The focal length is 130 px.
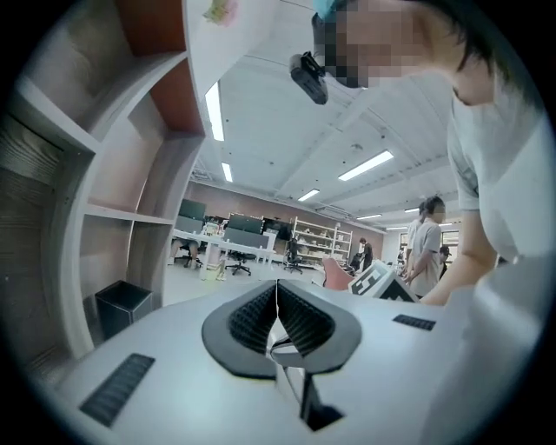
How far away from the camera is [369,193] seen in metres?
3.48

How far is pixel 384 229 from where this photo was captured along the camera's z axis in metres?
4.39

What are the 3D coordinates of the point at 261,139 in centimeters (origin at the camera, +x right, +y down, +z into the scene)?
(-30.1, -165.6, 242.6)

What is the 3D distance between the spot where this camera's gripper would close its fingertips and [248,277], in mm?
3055

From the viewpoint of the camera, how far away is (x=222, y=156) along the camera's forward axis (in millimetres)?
3216

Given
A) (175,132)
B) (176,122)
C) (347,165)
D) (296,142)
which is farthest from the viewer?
(347,165)

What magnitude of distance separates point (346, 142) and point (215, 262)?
327.9 cm

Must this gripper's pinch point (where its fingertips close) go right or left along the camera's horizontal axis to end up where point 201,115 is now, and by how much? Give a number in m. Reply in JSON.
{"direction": "left", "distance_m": 0.200}

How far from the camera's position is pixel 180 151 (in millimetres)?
311

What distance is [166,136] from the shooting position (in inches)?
11.36

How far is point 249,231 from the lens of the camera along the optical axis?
235.5 cm

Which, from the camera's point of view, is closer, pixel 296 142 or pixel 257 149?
pixel 296 142

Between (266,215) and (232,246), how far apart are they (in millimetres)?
2526

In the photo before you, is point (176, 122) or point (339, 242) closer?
point (176, 122)

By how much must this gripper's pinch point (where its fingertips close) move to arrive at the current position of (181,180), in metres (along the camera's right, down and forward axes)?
(-0.274, -0.164, 0.200)

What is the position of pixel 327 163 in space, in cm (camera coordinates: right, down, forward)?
(119.0, -130.7, 278.1)

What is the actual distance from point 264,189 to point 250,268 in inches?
106.45

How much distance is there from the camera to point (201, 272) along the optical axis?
6.712 ft

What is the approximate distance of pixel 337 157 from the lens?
249.6 centimetres

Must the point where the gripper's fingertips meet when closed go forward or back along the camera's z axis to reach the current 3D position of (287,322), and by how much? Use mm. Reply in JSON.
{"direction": "back", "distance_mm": 20}

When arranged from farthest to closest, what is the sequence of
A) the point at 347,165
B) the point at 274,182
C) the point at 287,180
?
the point at 274,182
the point at 287,180
the point at 347,165

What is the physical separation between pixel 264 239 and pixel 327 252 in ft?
10.69

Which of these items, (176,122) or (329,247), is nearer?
(176,122)

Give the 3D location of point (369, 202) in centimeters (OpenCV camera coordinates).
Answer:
(326.8, -63.3, 400.9)

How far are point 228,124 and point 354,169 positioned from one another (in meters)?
2.53

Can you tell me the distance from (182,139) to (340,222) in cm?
521.8

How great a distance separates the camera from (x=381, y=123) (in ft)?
4.51
